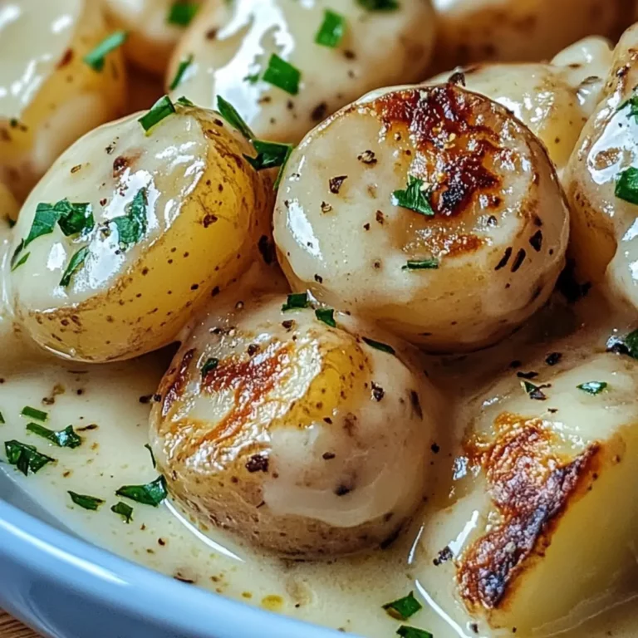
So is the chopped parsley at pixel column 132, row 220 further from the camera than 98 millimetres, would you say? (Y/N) Y
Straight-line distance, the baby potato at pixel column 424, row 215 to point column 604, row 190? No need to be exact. 23 millimetres
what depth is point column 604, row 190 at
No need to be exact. 206 millimetres
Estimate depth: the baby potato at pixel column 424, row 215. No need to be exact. 204 millimetres
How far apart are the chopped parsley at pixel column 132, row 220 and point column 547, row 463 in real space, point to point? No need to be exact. 60 millimetres
